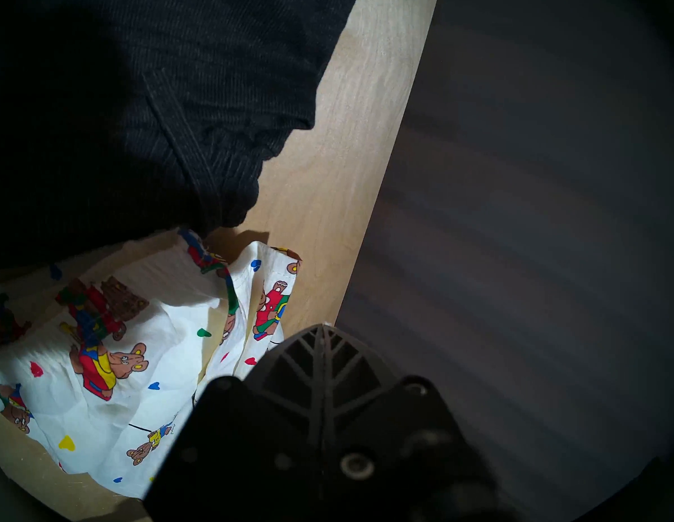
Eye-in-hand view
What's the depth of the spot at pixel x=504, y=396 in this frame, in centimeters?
75.8 cm
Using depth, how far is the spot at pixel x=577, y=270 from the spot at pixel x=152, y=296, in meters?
0.790 m
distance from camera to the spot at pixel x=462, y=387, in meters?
0.851 m
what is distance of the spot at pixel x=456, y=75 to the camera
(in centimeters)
61.5 cm
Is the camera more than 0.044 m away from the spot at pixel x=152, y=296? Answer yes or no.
Yes
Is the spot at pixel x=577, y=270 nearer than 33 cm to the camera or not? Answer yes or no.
No
